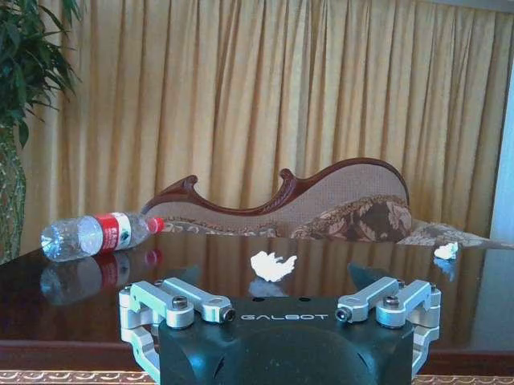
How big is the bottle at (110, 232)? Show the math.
Physical size ≈ 20.4 cm
Edges: (41, 244), (164, 223)
Size in pixels = √((164 − 41)² + (244 − 223)²) = 125 px
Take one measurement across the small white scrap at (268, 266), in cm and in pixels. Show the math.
Physical size ≈ 6.1 cm
Edges: (251, 264), (292, 270)
Size in pixels = √((292 − 251)² + (270 − 264)²) = 41 px
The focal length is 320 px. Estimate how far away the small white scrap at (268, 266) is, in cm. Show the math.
Distance = focal length × physical size ÷ size in pixels = 320 × 6.1 ÷ 41 = 47.6 cm
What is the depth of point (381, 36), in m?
2.464
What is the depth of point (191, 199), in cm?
184.0
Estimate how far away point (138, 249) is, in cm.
53.8
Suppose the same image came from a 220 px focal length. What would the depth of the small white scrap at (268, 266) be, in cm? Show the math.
Distance = focal length × physical size ÷ size in pixels = 220 × 6.1 ÷ 41 = 32.7 cm
